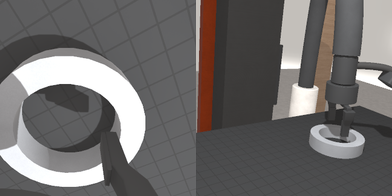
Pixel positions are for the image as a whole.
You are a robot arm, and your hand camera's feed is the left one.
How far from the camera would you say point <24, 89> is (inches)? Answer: 4 inches.
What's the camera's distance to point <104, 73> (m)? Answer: 0.11 metres.
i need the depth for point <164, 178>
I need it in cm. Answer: 19 centimetres.
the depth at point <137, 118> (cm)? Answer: 13 centimetres.
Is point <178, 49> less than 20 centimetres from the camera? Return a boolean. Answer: True
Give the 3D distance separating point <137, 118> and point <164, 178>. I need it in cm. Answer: 10 centimetres.
